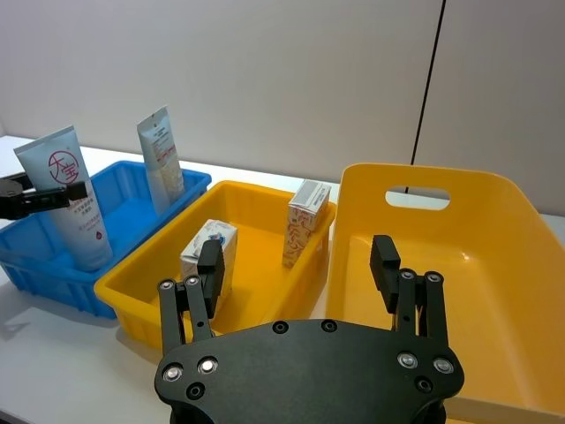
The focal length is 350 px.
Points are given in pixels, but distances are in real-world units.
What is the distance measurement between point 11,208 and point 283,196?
28.6 centimetres

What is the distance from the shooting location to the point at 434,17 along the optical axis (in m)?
0.421

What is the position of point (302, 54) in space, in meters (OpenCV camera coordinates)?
(0.026, -0.223, 0.494)

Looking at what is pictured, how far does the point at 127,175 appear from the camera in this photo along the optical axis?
1.775 ft

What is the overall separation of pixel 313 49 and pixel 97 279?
1.307 feet

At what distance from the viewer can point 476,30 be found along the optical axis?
1.365 feet

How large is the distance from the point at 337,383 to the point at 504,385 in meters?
0.293

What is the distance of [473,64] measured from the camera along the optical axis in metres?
0.437

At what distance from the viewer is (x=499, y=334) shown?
348 millimetres

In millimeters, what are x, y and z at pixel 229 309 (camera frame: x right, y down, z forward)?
(-61, 110, 384)

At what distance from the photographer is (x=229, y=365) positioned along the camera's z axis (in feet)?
0.360

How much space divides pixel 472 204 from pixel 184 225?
1.157 ft

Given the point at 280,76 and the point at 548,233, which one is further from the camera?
the point at 280,76

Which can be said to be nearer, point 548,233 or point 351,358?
point 351,358

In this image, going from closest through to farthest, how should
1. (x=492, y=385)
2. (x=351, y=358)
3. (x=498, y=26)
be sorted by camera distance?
(x=351, y=358), (x=492, y=385), (x=498, y=26)

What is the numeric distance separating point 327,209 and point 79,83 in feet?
1.789

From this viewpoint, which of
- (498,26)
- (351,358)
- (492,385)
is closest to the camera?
(351,358)

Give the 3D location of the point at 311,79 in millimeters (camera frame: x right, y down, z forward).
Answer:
(40, -193, 511)

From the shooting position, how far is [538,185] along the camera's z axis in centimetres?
50.1

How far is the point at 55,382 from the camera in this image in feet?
1.061

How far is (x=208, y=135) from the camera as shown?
627 millimetres

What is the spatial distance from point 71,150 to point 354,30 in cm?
37.0

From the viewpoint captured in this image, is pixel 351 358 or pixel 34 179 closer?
pixel 351 358
